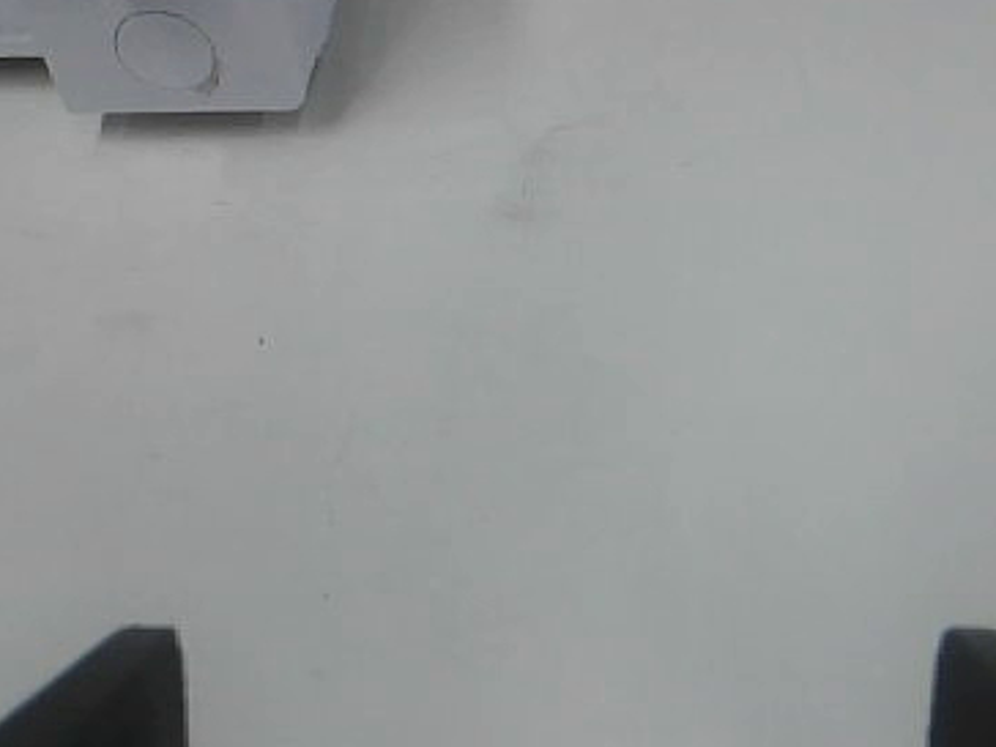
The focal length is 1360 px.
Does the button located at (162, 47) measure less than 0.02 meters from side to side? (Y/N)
N.
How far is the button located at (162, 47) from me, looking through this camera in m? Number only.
0.495
